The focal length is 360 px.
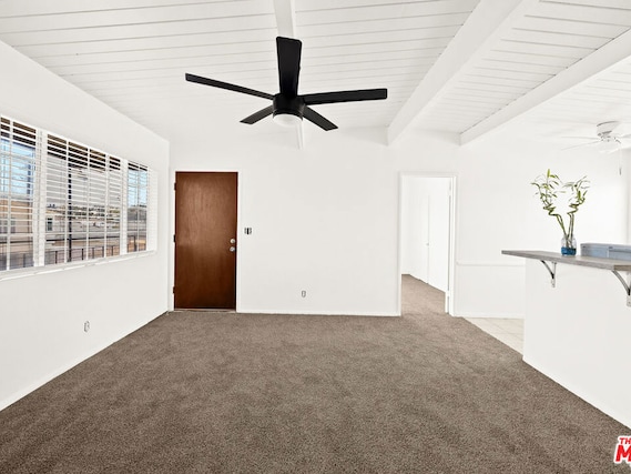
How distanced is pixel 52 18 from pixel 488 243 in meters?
5.20

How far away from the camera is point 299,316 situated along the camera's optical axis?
4.98m

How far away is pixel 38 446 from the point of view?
6.50 ft

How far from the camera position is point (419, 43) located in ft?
9.20

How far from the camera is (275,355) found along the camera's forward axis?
3.46 meters

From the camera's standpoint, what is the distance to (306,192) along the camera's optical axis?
5124 mm

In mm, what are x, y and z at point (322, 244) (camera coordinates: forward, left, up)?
(5134, -92, -109)

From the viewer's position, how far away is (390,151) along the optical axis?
5110 mm

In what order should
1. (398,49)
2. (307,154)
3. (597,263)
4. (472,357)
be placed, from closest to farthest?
(597,263), (398,49), (472,357), (307,154)

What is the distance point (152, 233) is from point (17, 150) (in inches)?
87.6

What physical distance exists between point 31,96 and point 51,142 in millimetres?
358

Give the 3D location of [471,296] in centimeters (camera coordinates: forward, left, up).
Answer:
(514, -220, -84)

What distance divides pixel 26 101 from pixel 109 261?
1.61 m

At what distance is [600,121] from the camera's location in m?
4.18

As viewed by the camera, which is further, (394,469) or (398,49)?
(398,49)

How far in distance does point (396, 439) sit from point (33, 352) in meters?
2.64

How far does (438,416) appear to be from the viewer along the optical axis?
7.76 feet

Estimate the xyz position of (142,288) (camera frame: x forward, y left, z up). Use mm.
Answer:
(4417, 2109, -621)

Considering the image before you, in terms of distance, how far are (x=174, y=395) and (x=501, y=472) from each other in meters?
2.10

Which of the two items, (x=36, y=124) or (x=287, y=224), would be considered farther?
(x=287, y=224)

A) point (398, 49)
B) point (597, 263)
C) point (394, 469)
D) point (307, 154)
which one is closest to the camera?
point (394, 469)

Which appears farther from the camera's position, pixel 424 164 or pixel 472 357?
pixel 424 164

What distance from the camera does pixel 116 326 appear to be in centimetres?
384
